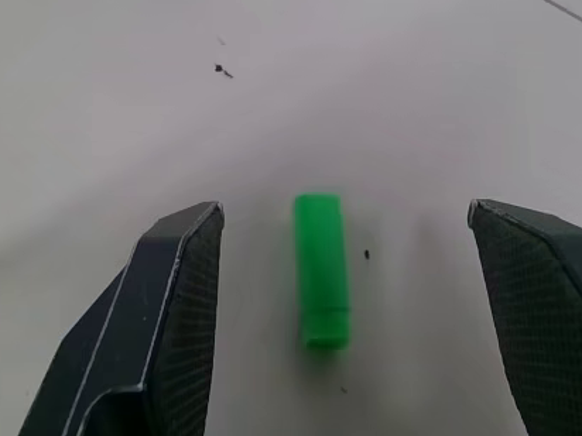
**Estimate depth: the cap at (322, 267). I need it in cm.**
Approximately 10.8 cm

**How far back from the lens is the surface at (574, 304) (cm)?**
Approximately 6.9 cm

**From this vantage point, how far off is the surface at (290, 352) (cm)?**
Approximately 10.7 cm

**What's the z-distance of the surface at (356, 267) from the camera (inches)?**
Approximately 4.6 in

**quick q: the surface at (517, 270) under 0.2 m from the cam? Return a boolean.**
True

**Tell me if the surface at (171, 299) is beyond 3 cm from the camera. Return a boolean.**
True

